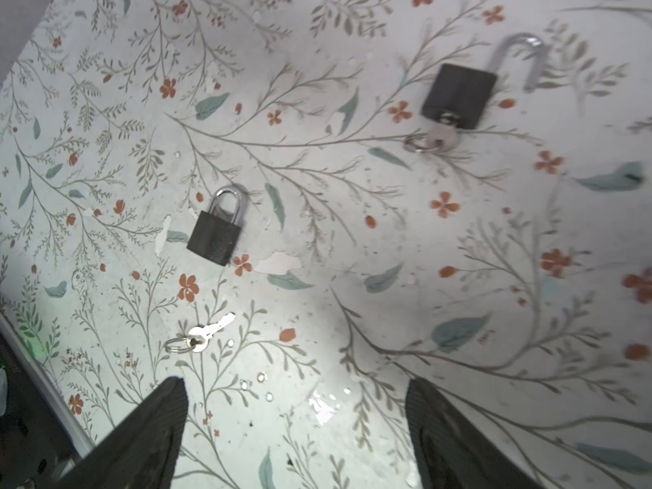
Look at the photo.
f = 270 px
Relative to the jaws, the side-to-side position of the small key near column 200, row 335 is 0.066m left.
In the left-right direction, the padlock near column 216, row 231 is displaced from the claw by 0.053m left.
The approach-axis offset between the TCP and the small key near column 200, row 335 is 0.081m.
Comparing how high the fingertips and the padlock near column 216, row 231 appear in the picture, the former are lower.
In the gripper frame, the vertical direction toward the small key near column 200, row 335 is down.
